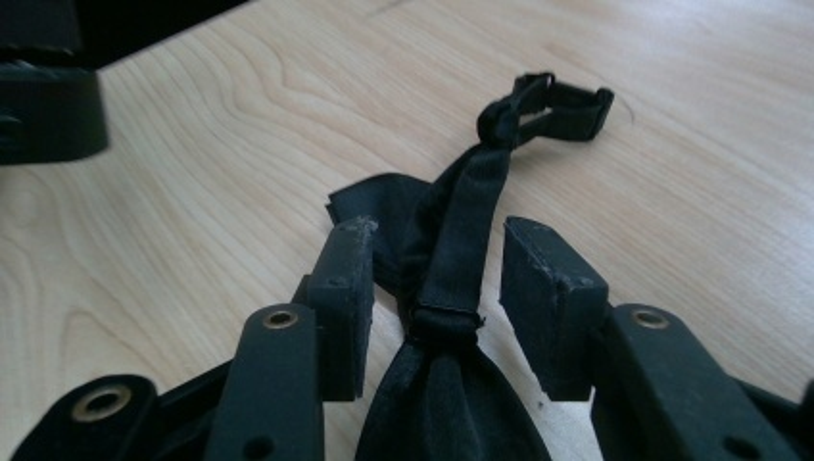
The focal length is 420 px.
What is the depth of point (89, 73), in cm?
10.9
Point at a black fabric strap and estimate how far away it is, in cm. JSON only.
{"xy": [448, 413], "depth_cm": 7.9}
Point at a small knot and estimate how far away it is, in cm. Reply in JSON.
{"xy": [498, 120], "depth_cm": 11.2}
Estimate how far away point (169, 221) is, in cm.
15.7
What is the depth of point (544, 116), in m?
0.151
